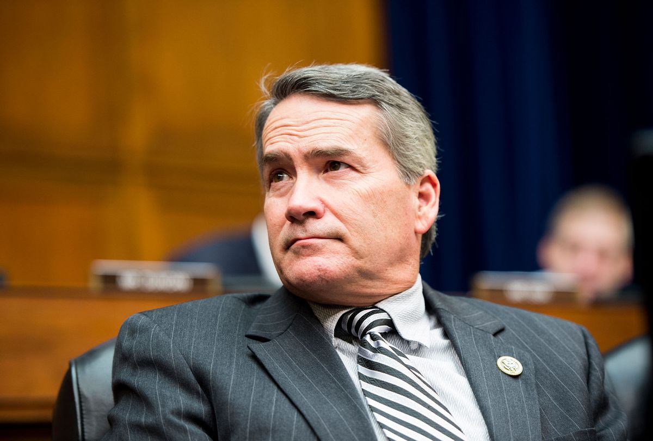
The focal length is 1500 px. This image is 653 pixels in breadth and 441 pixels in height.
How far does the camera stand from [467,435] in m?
3.00

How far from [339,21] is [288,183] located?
671cm

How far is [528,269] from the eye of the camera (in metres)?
10.5

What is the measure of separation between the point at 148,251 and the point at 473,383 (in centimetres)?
566

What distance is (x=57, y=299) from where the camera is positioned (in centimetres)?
431

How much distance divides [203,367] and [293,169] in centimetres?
64

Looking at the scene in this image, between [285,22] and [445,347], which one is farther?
[285,22]

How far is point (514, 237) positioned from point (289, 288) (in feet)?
23.6

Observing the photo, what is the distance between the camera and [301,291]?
130 inches

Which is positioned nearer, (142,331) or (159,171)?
(142,331)

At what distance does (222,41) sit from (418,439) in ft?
21.6

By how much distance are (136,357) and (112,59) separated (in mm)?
5820

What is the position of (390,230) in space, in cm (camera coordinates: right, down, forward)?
(14, 2, 336)

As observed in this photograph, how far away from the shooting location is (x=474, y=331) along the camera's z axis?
3.44m

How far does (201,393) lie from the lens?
288 cm

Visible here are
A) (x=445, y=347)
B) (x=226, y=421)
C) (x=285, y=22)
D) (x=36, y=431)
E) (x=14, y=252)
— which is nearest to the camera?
(x=226, y=421)

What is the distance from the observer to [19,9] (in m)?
8.12

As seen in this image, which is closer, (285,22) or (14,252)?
(14,252)

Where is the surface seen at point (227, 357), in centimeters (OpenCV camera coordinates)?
(-20, 27, 299)

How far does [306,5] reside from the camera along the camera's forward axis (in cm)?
984

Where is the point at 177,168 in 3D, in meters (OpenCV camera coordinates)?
(-0.89, -0.31, 8.91)

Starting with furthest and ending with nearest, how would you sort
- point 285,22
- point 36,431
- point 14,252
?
point 285,22
point 14,252
point 36,431

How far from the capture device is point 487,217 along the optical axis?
10.3 meters
